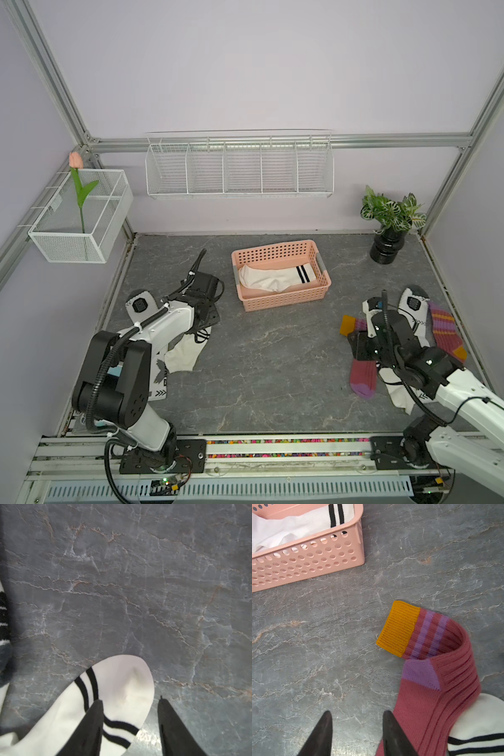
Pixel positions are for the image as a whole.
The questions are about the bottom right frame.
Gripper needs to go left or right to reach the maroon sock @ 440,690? right
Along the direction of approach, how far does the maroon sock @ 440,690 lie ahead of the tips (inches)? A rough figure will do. ~3 inches
